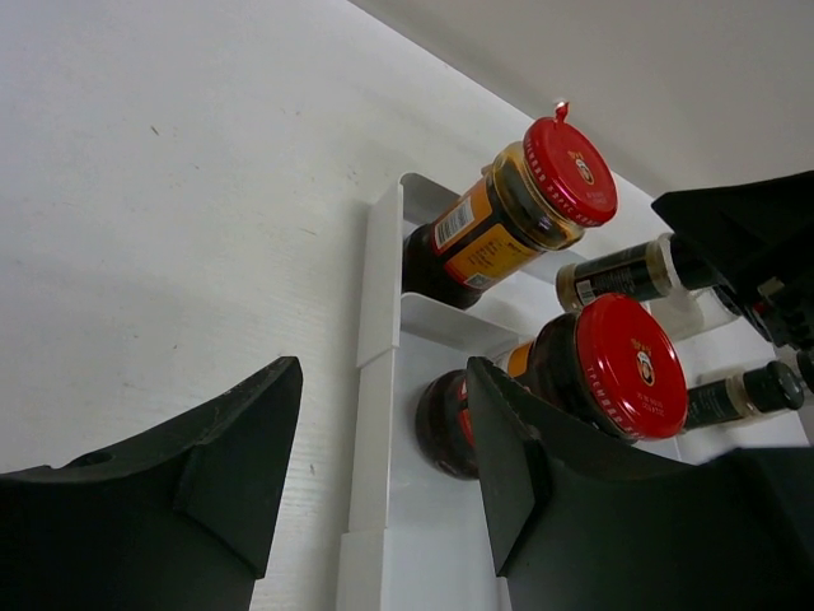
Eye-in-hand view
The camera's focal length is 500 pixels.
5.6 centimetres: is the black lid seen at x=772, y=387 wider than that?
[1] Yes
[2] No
2

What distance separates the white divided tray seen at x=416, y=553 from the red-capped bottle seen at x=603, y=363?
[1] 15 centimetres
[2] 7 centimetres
1

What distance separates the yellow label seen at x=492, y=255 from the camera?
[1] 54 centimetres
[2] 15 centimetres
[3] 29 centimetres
3

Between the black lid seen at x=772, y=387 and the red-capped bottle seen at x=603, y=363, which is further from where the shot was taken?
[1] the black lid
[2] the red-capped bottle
1

